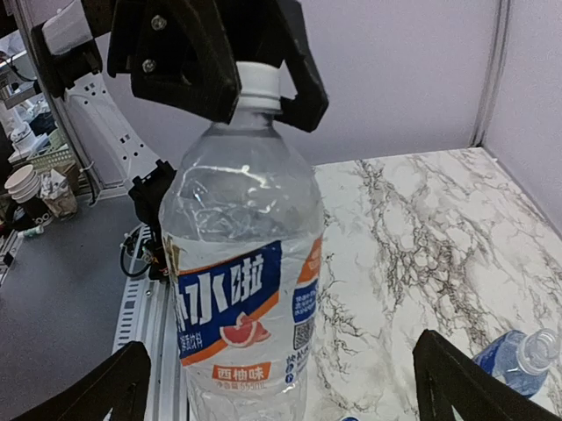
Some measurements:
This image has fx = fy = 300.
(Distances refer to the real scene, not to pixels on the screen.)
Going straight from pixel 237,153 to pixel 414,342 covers 37.5 centimeters.
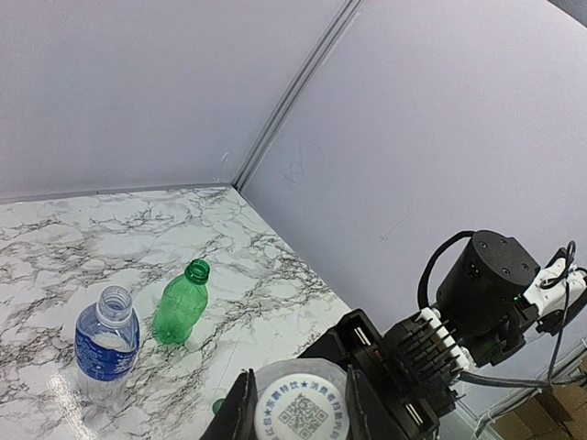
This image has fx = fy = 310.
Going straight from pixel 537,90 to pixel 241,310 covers 78.7 centimeters.
